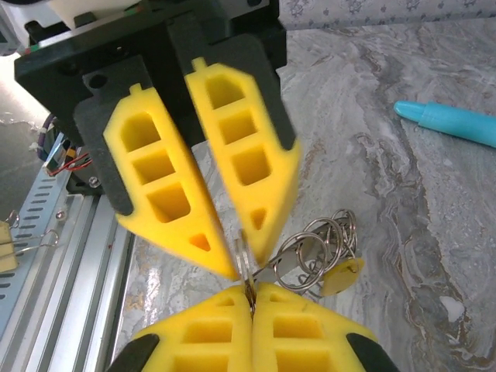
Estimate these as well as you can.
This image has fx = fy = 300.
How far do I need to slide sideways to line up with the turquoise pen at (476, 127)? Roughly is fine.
272 mm to the right
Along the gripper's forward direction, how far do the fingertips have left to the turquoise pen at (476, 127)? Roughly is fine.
Approximately 284 mm
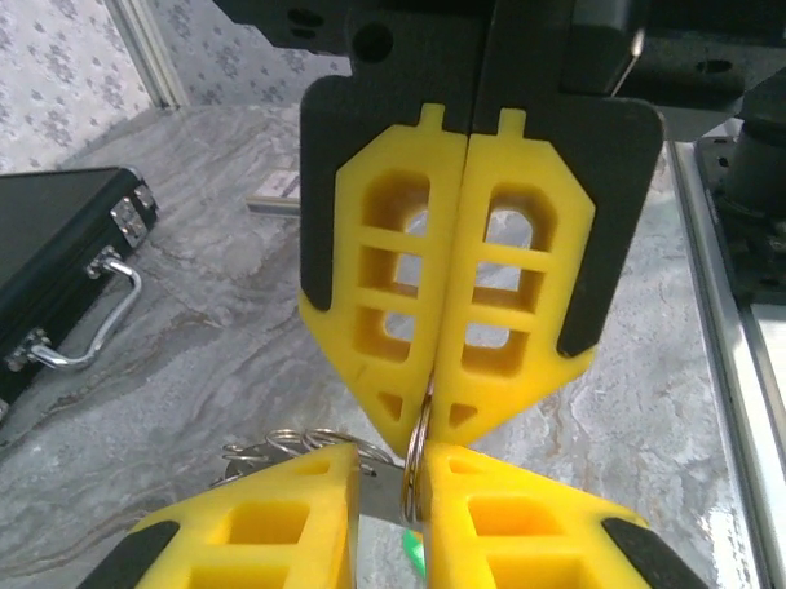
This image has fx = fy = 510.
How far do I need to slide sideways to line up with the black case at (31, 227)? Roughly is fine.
288 mm to the left
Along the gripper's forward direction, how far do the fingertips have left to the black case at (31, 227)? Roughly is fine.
Approximately 316 mm
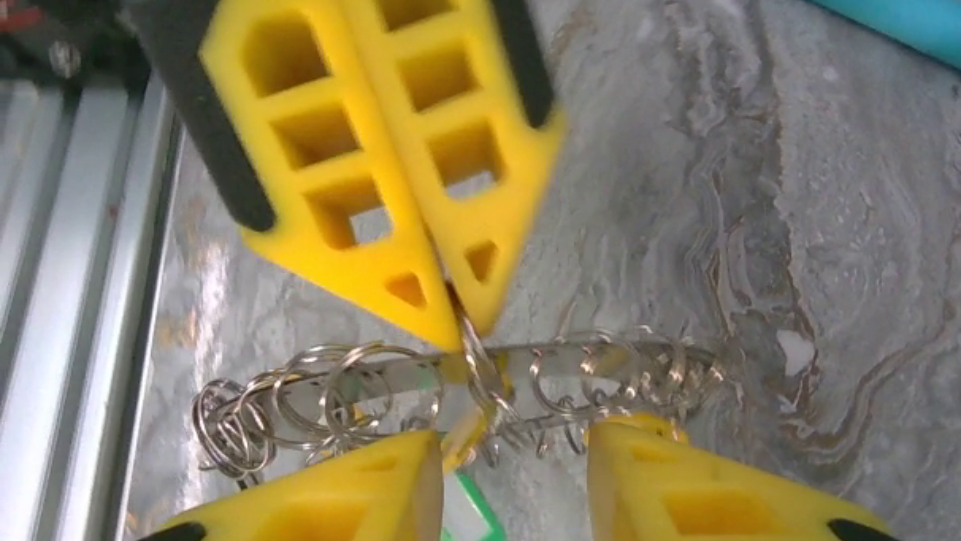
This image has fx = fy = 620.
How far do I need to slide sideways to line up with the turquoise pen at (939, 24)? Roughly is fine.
253 mm to the right
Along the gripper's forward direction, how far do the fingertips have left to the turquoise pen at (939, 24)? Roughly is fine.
Approximately 305 mm
